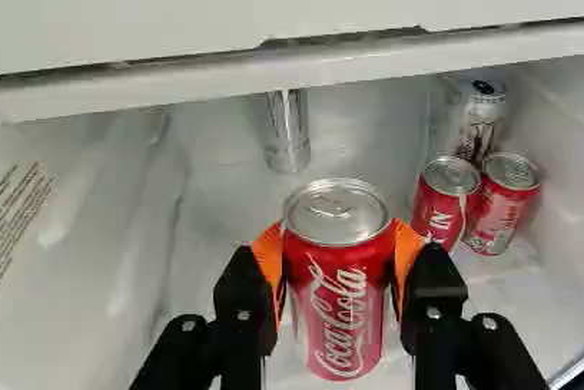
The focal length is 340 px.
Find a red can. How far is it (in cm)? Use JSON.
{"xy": [338, 311], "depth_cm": 15.4}
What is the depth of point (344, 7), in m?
0.154
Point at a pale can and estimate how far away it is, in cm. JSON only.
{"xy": [481, 116], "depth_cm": 33.8}
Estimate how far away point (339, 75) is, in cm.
18.2
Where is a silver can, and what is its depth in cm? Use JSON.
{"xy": [288, 135], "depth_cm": 43.7}
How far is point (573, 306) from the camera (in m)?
0.334
